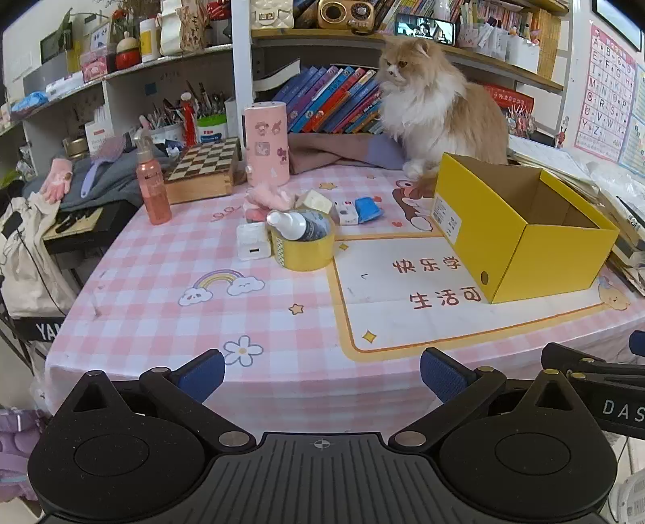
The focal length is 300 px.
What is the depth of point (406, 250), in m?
0.425
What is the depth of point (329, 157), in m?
0.661
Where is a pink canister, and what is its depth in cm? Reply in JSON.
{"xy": [266, 142], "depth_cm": 51.3}
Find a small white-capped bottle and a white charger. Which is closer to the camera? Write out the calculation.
Small white-capped bottle: pixel (296, 223), depth ≈ 34.6 cm
White charger: pixel (252, 242), depth ≈ 38.6 cm
Depths: 34.6 < 38.6
Answer: small white-capped bottle
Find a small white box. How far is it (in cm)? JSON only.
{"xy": [347, 212], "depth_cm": 47.3}
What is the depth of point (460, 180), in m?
0.388
